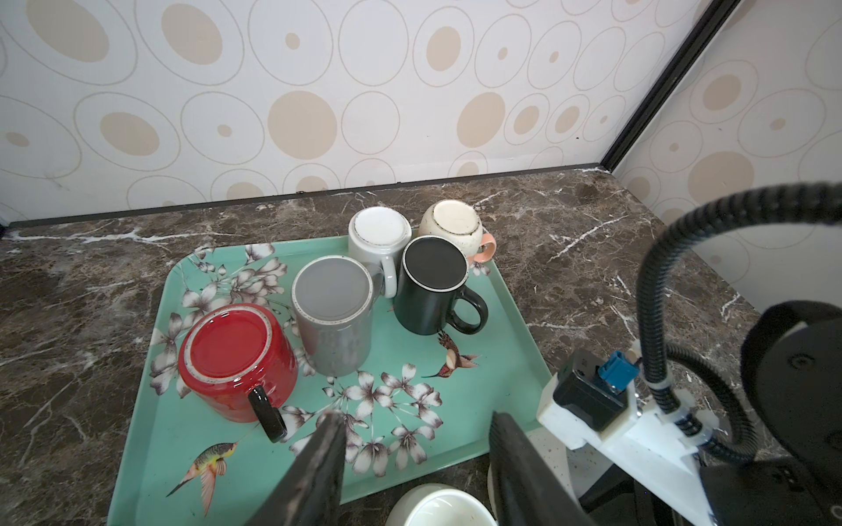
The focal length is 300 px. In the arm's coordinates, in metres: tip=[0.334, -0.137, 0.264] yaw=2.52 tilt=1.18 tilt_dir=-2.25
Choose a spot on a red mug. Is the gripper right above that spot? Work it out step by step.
Red mug: at (238, 366)
Spot straight below the gripper: (375, 501)
Error right in the picture ≈ -0.128 m
Error up in the picture ≈ 0.081 m
Picture right, in the arm's axes = (cos(yaw), sin(yaw)) = (cos(2.52), sin(2.52)) = (-0.813, 0.582)
Picture up, in the arm's axes = (-sin(yaw), cos(yaw)) = (-0.582, -0.813)
Move = error right × picture right + error up × picture up = -0.128 × (-0.813, 0.582) + 0.081 × (-0.582, -0.813) = (0.057, -0.140) m
Target = tip + move = (0.334, -0.137) + (0.057, -0.140) = (0.391, -0.277) m
Distance to move = √(0.057² + (-0.140)²) = 0.151 m
Lined up (within 0.02 m)? 0.151 ≥ 0.02, so no
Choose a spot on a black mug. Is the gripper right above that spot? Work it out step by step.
Black mug: at (434, 264)
Spot straight below the gripper: (375, 501)
Error right in the picture ≈ 0.047 m
Error up in the picture ≈ 0.199 m
Picture right, in the arm's axes = (cos(yaw), sin(yaw)) = (cos(2.52), sin(2.52)) = (-0.813, 0.582)
Picture up, in the arm's axes = (-sin(yaw), cos(yaw)) = (-0.582, -0.813)
Move = error right × picture right + error up × picture up = 0.047 × (-0.813, 0.582) + 0.199 × (-0.582, -0.813) = (-0.154, -0.134) m
Target = tip + move = (0.334, -0.137) + (-0.154, -0.134) = (0.180, -0.271) m
Distance to move = √((-0.154)² + (-0.134)²) = 0.204 m
Lined up (within 0.02 m)? 0.204 ≥ 0.02, so no
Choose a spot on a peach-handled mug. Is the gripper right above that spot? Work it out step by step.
Peach-handled mug: at (451, 222)
Spot straight below the gripper: (375, 501)
Error right in the picture ≈ 0.074 m
Error up in the picture ≈ 0.272 m
Picture right, in the arm's axes = (cos(yaw), sin(yaw)) = (cos(2.52), sin(2.52)) = (-0.813, 0.582)
Picture up, in the arm's axes = (-sin(yaw), cos(yaw)) = (-0.582, -0.813)
Move = error right × picture right + error up × picture up = 0.074 × (-0.813, 0.582) + 0.272 × (-0.582, -0.813) = (-0.218, -0.178) m
Target = tip + move = (0.334, -0.137) + (-0.218, -0.178) = (0.116, -0.315) m
Distance to move = √((-0.218)² + (-0.178)²) = 0.281 m
Lined up (within 0.02 m)? 0.281 ≥ 0.02, so no
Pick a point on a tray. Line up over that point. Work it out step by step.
Tray: at (176, 426)
Spot straight below the gripper: (375, 501)
Error right in the picture ≈ -0.201 m
Error up in the picture ≈ 0.055 m
Picture right, in the arm's axes = (cos(yaw), sin(yaw)) = (cos(2.52), sin(2.52)) = (-0.813, 0.582)
Picture up, in the arm's axes = (-sin(yaw), cos(yaw)) = (-0.582, -0.813)
Move = error right × picture right + error up × picture up = -0.201 × (-0.813, 0.582) + 0.055 × (-0.582, -0.813) = (0.131, -0.162) m
Target = tip + move = (0.334, -0.137) + (0.131, -0.162) = (0.465, -0.299) m
Distance to move = √(0.131² + (-0.162)²) = 0.208 m
Already lined up (within 0.02 m)? 0.208 ≥ 0.02, so no
